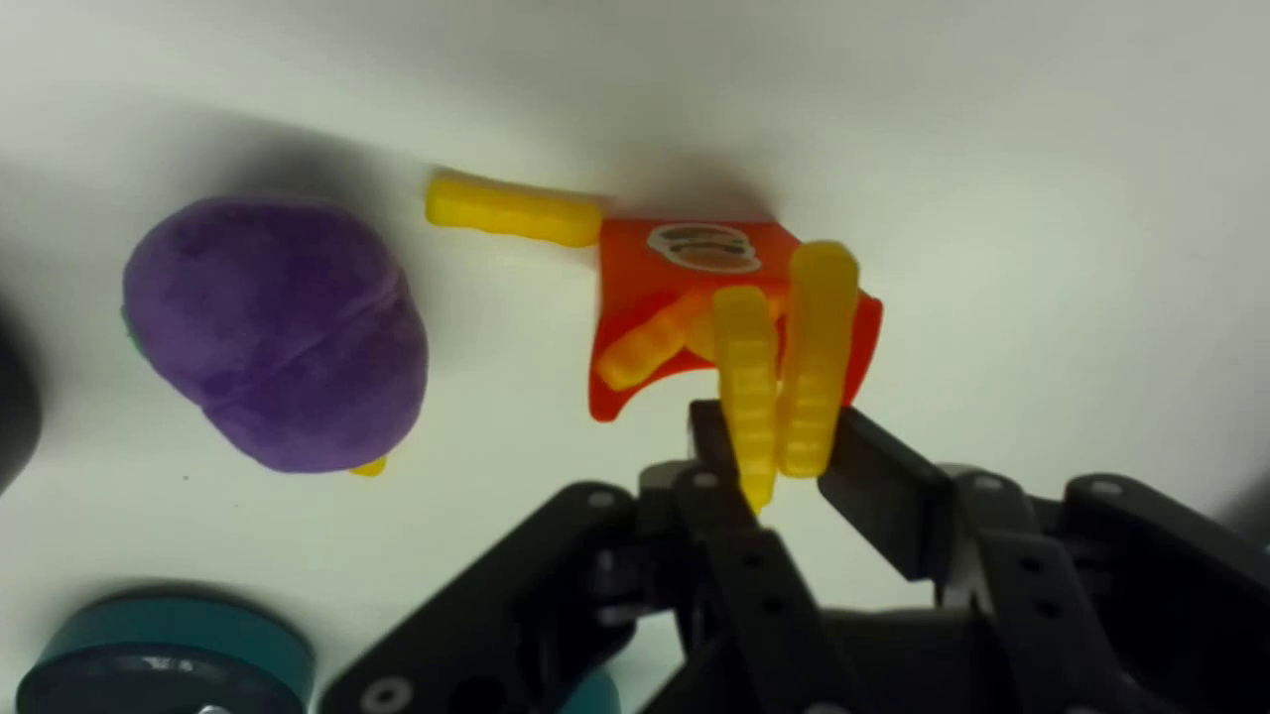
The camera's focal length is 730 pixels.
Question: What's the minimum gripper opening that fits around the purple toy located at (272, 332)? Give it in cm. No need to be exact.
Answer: 8cm

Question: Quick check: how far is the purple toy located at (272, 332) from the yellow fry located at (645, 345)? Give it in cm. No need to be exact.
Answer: 9cm

